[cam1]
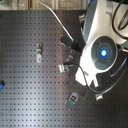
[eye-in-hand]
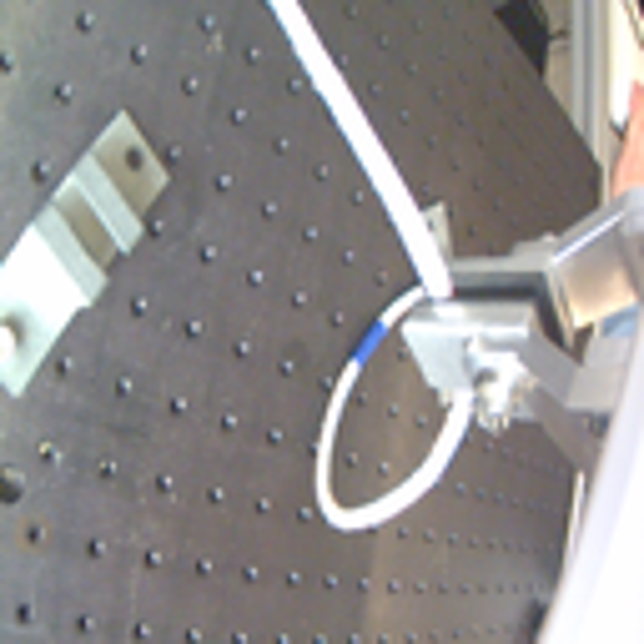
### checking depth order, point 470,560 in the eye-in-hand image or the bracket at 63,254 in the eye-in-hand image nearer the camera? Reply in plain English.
Should be the bracket at 63,254 in the eye-in-hand image.

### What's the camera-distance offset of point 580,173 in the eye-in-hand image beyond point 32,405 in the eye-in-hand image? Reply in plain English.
About 27.6 cm.

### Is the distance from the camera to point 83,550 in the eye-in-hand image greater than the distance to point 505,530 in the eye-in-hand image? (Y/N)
N

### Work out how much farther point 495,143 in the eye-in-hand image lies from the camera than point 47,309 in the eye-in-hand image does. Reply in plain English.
It's 18.0 cm farther away.

